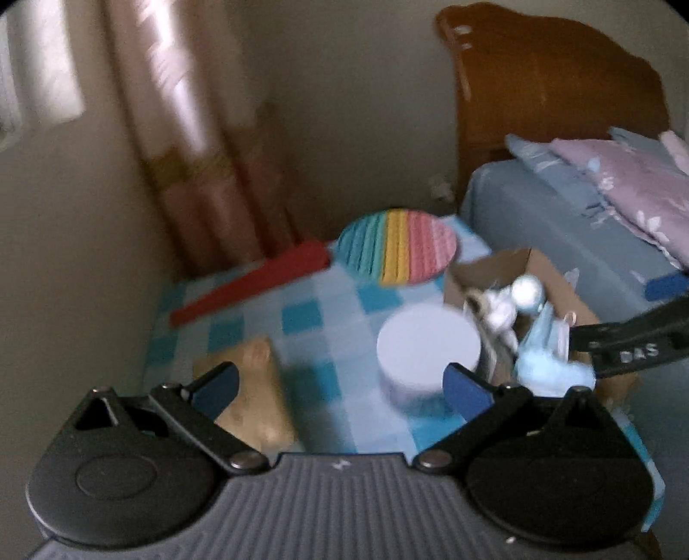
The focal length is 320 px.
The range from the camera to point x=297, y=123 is 99.1 cm.
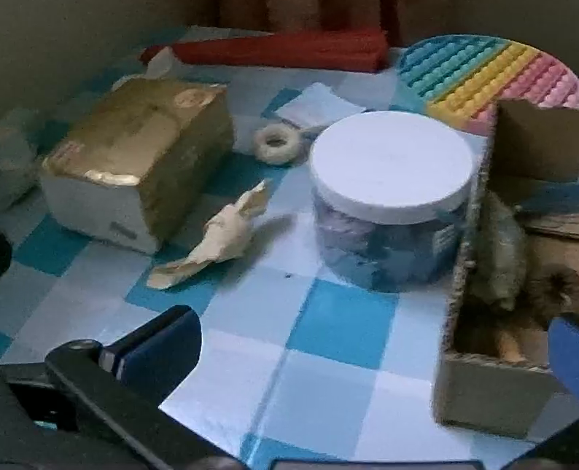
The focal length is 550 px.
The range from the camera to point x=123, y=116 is 37.6 cm.
